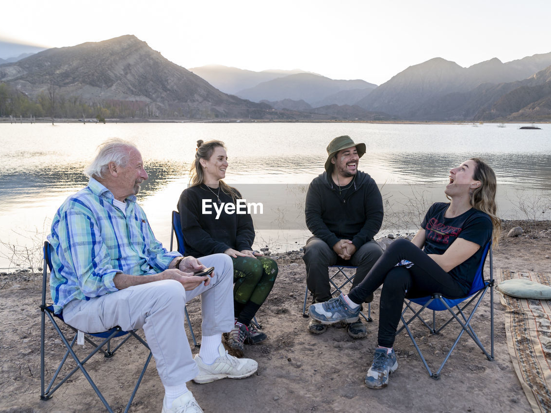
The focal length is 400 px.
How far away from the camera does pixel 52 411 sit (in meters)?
2.55

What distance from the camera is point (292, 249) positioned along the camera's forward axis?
767cm

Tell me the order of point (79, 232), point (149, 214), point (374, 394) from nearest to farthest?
1. point (79, 232)
2. point (374, 394)
3. point (149, 214)

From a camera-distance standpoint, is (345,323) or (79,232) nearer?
(79,232)

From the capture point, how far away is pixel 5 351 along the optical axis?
3260 millimetres

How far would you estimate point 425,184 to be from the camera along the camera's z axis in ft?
48.9

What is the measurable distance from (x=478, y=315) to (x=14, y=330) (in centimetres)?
438

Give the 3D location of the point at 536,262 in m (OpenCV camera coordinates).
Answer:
(3.71, 0.80, 5.63)

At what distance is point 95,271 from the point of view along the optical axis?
92.3 inches

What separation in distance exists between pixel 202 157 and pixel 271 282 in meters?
1.29

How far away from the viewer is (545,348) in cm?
320

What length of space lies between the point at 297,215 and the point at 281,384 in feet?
25.3

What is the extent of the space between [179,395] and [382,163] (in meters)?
21.3

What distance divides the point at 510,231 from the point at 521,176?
40.2 feet

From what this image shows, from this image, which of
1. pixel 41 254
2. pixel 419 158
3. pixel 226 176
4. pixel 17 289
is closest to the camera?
pixel 17 289

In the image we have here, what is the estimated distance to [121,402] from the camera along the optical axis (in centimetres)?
267

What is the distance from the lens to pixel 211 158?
3.62m

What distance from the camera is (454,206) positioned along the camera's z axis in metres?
3.24

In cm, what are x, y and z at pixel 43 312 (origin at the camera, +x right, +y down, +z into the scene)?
(-148, 68, 258)

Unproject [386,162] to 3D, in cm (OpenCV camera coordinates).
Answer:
(636, -255, 2283)

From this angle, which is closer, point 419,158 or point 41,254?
point 41,254

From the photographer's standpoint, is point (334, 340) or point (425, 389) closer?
point (425, 389)

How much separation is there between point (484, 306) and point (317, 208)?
2.03 meters
